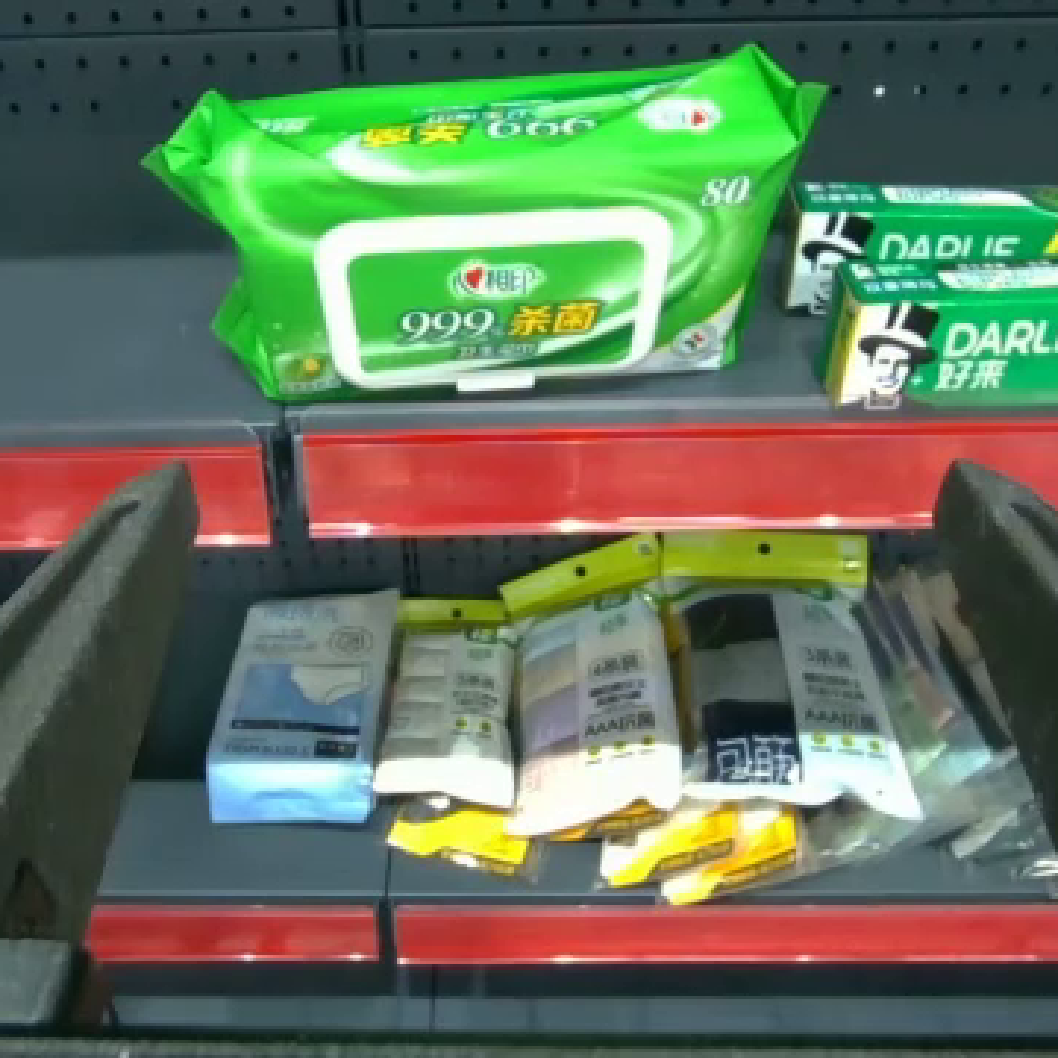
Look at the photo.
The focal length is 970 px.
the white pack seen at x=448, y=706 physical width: 9.0 centimetres
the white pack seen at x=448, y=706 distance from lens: 71.5 centimetres
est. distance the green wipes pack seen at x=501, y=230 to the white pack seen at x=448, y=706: 47.9 centimetres
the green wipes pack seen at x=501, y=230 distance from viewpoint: 29.3 centimetres
